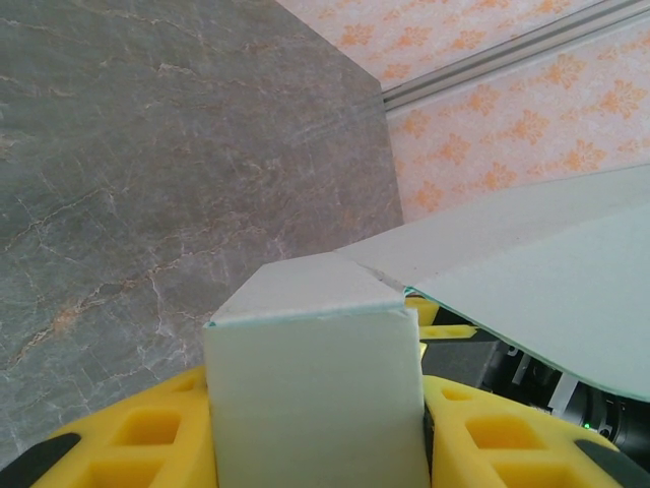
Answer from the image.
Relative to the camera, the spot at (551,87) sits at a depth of 24.9 in.
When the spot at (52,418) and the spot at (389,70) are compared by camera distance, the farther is the spot at (389,70).
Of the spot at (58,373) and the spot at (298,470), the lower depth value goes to the spot at (298,470).
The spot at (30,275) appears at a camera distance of 8.7 in.
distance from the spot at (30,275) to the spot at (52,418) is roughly 3.2 in
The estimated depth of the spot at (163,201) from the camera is 11.9 in.
